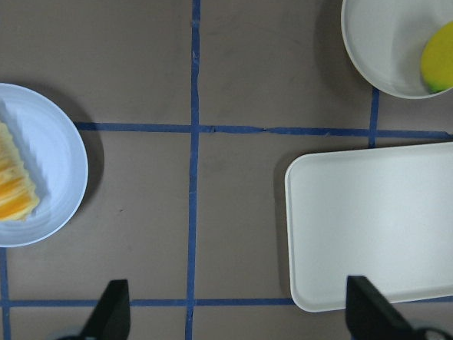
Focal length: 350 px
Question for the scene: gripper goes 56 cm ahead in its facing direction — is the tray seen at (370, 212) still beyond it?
no

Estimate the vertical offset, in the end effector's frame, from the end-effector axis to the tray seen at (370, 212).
Shift 4.9 cm down.

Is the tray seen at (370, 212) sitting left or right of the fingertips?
It's right for the tray seen at (370, 212).

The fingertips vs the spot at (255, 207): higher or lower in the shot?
The fingertips are lower in the shot.

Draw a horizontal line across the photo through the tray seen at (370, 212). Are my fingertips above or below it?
In the photo, the fingertips are below the tray seen at (370, 212).

